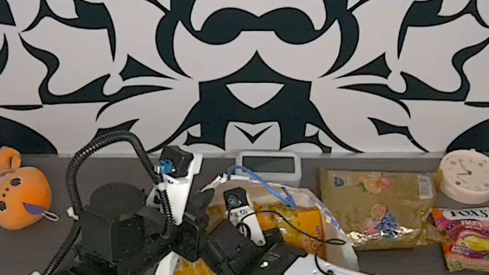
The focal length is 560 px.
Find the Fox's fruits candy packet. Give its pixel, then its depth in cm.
(471, 240), 105.5 cm
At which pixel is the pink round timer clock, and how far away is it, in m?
(469, 177), 1.167 m
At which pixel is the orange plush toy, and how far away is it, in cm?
(27, 196), 105.0 cm
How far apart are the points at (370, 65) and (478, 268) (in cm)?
44.3
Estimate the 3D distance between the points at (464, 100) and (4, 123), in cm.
98.7
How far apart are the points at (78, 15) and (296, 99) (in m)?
0.462
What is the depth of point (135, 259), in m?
0.636
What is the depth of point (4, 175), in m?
1.081
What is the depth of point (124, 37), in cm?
106.3
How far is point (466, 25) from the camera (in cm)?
103.8
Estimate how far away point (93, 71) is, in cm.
111.4
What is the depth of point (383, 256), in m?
1.045
